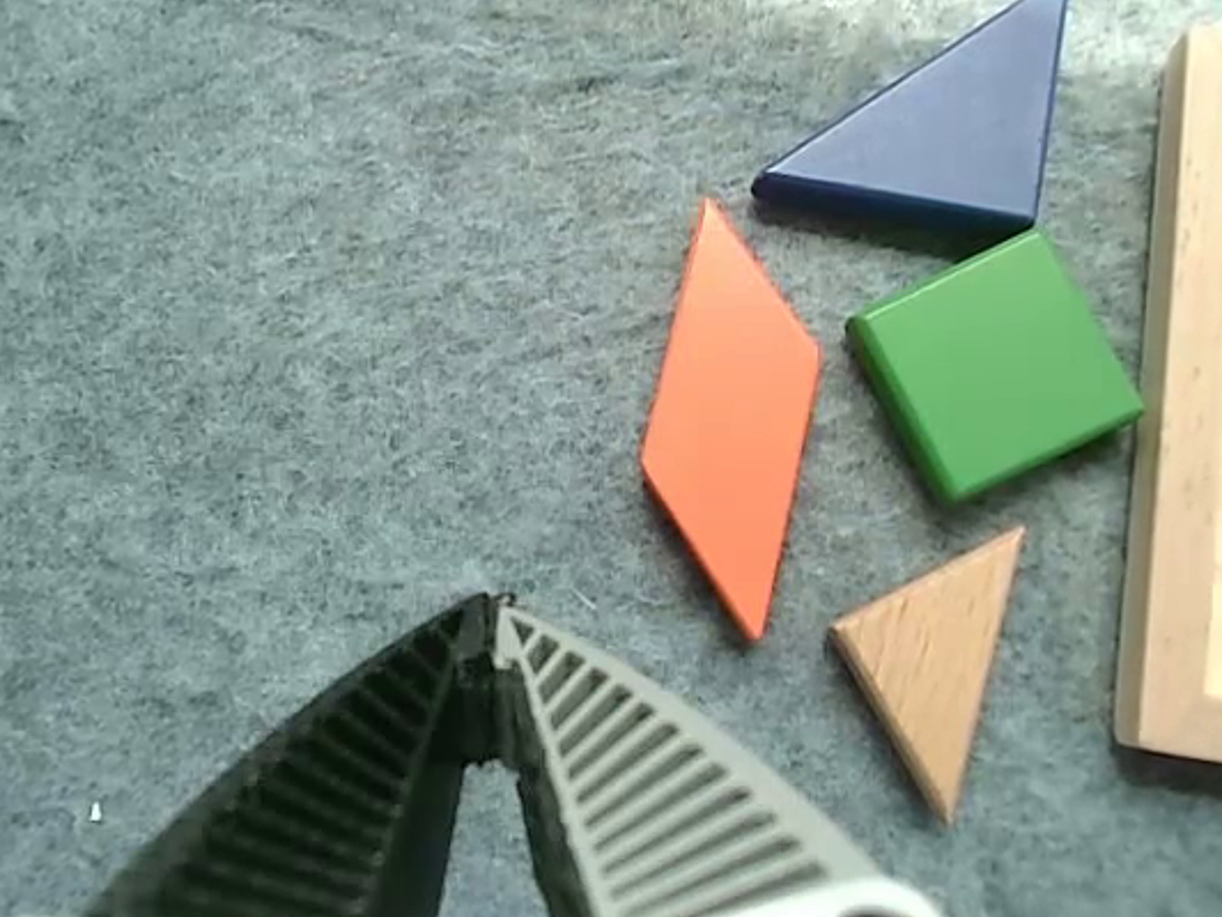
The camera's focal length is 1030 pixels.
[request] What's the minimum gripper opening that fits around the green square in cm? Digits only.
[reply] 3.5
[request] How far into the scene is the tan triangle located at column 915, row 646, counting from the camera in cm? Digits only.
[reply] 16.4
[request] Between the dark blue triangle located at column 942, row 150 and the green square located at column 993, row 368, how far is it in cm? Digits only.
[reply] 3.8
